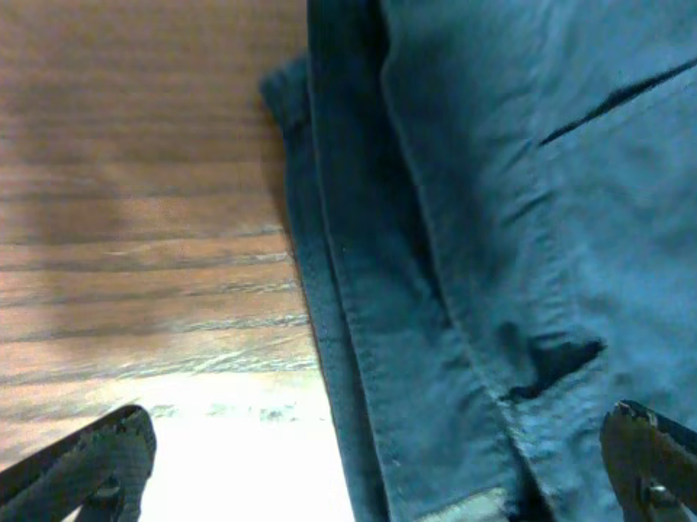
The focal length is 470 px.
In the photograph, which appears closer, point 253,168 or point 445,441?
point 253,168

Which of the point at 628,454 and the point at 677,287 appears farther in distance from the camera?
the point at 677,287

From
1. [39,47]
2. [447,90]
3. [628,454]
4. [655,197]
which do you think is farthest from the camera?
[655,197]

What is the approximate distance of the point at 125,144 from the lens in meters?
0.14

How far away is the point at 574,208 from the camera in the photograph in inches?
6.88

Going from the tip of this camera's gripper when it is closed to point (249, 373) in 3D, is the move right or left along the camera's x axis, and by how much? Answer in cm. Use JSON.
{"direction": "left", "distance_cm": 3.7}

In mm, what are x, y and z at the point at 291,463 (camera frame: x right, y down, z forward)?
(-19, 68, 160)

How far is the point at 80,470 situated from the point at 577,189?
17.3 cm

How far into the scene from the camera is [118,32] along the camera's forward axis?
138mm

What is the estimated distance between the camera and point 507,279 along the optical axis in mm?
172

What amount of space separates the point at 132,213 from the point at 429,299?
9.9cm

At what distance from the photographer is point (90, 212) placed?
0.14m

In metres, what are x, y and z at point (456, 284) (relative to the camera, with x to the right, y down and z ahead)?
(0.039, 0.009, 0.168)

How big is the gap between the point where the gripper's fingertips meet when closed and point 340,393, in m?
0.07

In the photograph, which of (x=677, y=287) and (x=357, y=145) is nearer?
(x=357, y=145)

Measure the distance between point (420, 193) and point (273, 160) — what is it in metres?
0.05

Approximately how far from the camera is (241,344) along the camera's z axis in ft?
0.50

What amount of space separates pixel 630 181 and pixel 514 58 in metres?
0.07

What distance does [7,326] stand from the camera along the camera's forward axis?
13.9cm

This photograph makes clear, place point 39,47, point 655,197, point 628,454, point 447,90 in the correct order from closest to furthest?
point 628,454
point 39,47
point 447,90
point 655,197

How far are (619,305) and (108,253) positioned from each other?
0.605 ft

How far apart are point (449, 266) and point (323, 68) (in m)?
0.08

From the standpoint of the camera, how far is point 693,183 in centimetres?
18.5

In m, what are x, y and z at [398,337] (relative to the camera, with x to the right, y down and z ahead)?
(0.018, 0.027, 0.164)

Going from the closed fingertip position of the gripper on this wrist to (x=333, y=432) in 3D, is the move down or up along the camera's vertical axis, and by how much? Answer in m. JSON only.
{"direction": "down", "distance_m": 0.025}

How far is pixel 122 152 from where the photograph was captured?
5.53 inches

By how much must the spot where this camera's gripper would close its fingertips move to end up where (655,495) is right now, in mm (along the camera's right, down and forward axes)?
(48, 7, -17)
